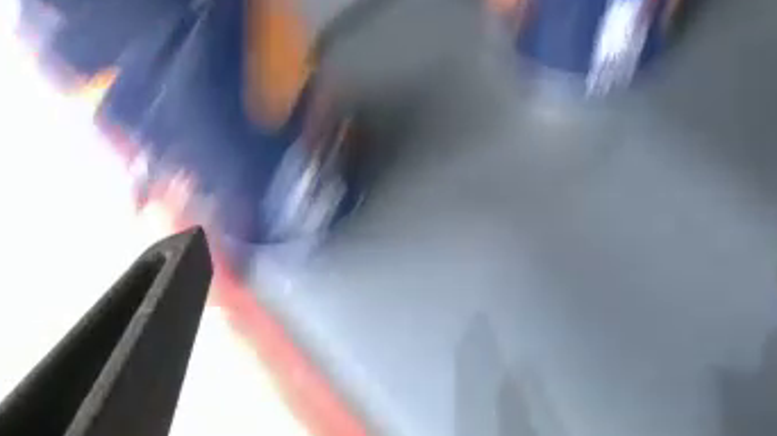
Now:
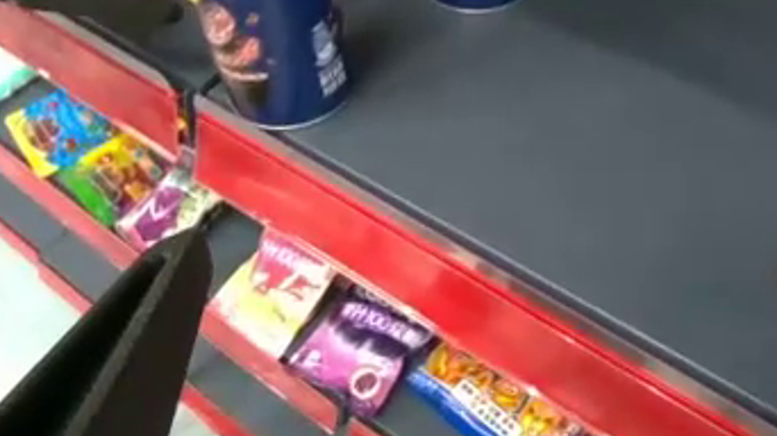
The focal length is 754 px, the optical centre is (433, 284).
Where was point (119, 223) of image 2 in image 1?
hidden
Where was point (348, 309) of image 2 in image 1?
hidden
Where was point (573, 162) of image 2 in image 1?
[656, 405]
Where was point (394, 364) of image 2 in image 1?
hidden
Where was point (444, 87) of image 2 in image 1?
[491, 217]
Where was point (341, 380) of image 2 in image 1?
hidden
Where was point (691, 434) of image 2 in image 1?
out of view
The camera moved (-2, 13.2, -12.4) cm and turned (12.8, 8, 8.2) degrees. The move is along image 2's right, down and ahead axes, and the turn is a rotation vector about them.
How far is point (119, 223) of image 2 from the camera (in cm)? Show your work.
Match in image 1: hidden, so can't triangulate
Depth by eye ~ 89.1 cm
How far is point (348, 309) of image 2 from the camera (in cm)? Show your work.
Match in image 1: hidden, so can't triangulate
Depth by eye ~ 78.3 cm
